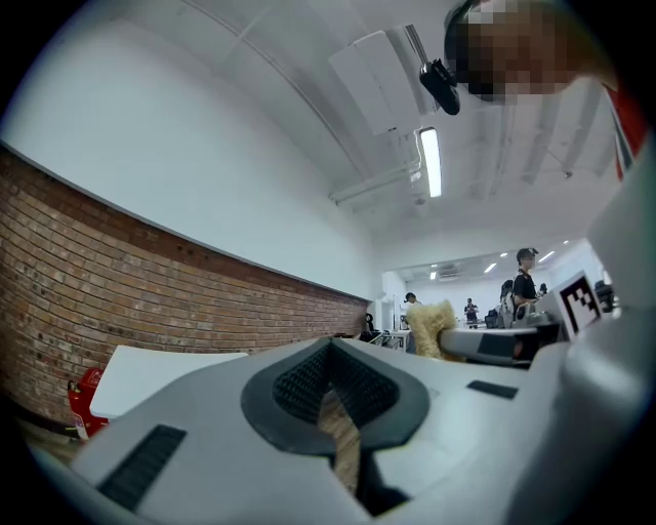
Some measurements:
1. Compare the spot at pixel (399, 186) with the spot at pixel (420, 168): which one is closer to the camera?
spot at pixel (420, 168)
2. How far do you reckon the spot at pixel (357, 289) is from the spot at pixel (267, 162) (centimetres)? Digits only.
232
3. Now find how far the spot at pixel (399, 186) is from the spot at pixel (420, 168). Answer in centimetres. Digits only.
77
4. Depth comparison between the spot at pixel (416, 187) and the spot at pixel (267, 162): which is farther?
spot at pixel (416, 187)
5. the spot at pixel (339, 327) or the spot at pixel (227, 228) nearer to camera
spot at pixel (227, 228)
